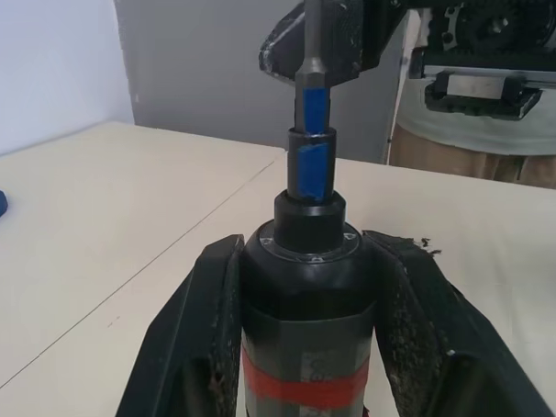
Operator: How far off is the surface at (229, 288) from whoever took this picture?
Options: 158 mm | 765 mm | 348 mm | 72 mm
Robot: 72 mm
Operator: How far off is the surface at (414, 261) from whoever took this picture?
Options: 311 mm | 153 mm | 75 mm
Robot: 75 mm
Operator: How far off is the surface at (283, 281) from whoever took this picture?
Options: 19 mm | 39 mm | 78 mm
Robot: 78 mm
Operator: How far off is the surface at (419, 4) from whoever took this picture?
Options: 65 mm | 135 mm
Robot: 135 mm
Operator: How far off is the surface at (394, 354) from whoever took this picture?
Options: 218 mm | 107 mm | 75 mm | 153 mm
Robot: 75 mm
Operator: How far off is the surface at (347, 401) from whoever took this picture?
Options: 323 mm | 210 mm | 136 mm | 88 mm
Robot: 88 mm
